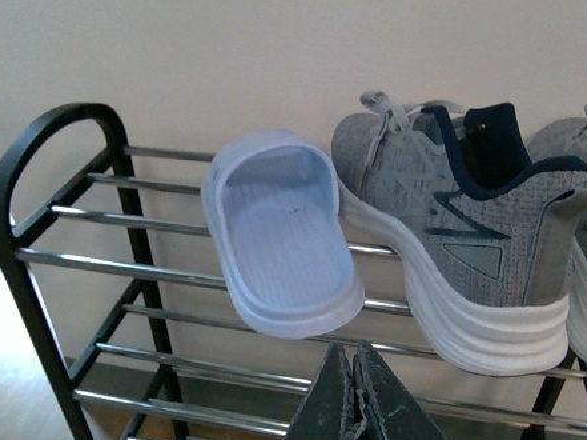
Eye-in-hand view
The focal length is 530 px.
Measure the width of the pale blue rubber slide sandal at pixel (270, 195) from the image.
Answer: About 8.9 cm.
